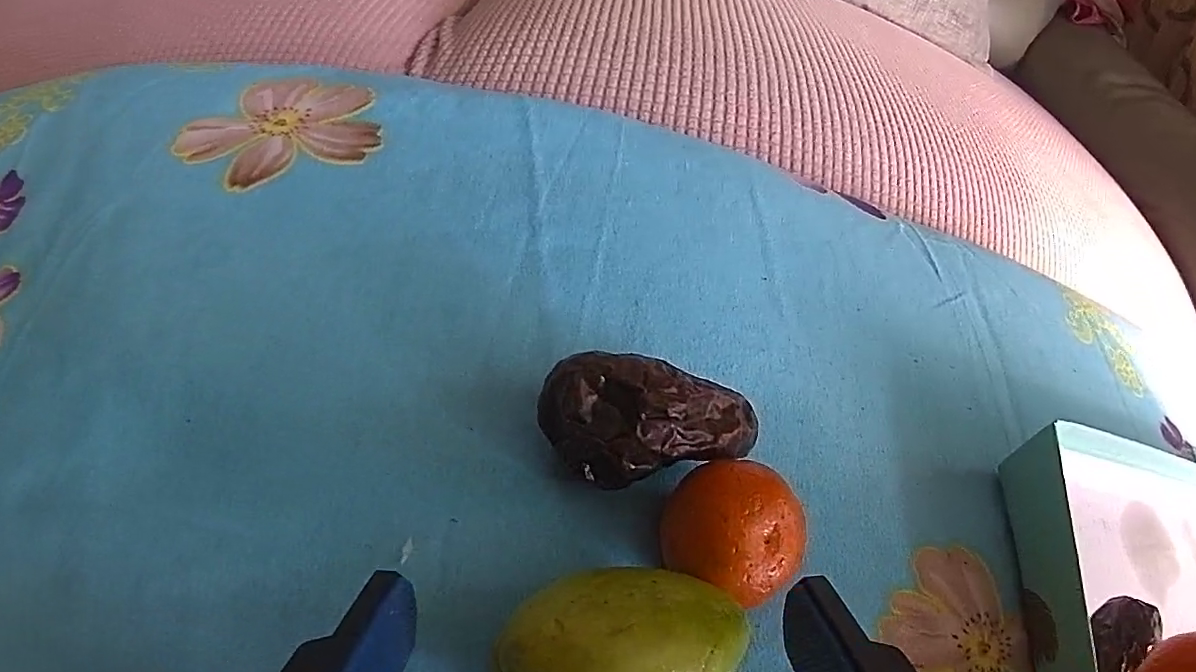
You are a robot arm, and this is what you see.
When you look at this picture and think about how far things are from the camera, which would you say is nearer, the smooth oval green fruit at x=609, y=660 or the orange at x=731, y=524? The smooth oval green fruit, I think.
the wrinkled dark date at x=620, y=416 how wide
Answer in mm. 27 mm wide.
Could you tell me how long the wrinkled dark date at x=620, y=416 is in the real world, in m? Somewhere around 0.047 m.
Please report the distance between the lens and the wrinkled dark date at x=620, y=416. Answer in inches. It's 5.3 in away.
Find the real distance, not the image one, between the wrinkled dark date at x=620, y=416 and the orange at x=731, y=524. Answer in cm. It's about 3.4 cm.
